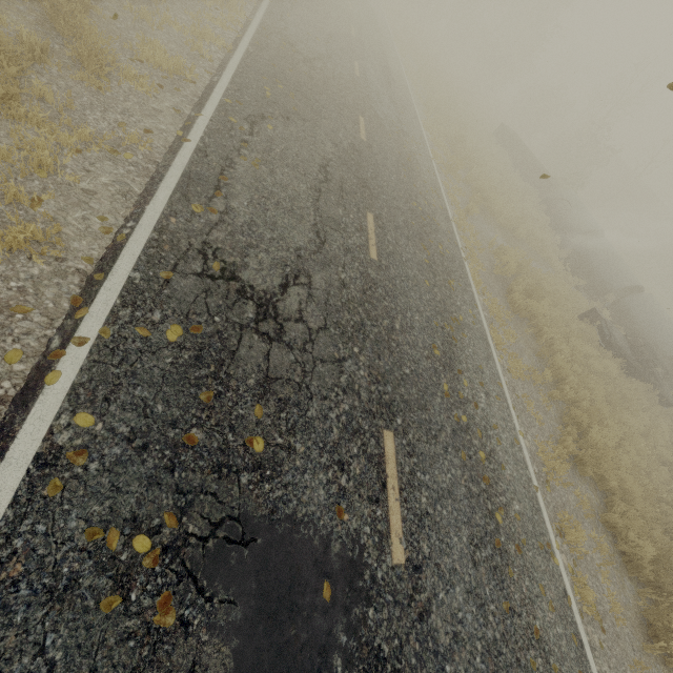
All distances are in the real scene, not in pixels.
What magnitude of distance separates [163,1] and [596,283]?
70.2 feet

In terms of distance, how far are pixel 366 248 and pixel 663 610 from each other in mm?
8546

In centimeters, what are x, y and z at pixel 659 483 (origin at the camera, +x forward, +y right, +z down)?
(972, 934, 424)

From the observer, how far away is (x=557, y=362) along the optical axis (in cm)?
912

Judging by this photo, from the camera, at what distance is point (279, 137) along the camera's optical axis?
23.1 feet

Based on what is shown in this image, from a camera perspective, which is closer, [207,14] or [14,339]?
[14,339]

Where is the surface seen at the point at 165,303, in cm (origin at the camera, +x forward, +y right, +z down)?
(381, -194, -38)

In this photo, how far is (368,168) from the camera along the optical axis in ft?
28.6

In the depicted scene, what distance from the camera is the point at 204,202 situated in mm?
4945

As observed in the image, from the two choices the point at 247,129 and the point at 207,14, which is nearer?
the point at 247,129

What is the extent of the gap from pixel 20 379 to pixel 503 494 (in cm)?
633

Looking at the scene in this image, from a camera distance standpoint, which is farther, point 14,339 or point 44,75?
point 44,75

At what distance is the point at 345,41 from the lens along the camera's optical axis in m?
14.0

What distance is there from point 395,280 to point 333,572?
16.4 ft

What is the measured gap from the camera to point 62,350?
306 cm

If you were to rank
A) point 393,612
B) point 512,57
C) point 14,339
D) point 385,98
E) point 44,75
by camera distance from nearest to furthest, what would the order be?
point 14,339 → point 393,612 → point 44,75 → point 385,98 → point 512,57

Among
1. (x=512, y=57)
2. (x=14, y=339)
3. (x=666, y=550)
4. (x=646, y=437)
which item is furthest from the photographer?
(x=512, y=57)

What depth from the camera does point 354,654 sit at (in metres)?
3.05

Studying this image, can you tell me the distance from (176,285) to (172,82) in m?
4.87

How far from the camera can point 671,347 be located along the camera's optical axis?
50.2ft

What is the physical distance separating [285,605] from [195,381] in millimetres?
2231

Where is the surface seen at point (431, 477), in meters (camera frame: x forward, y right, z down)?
(4.65, 1.31, 1.95)

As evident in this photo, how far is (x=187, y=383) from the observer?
3.48 m
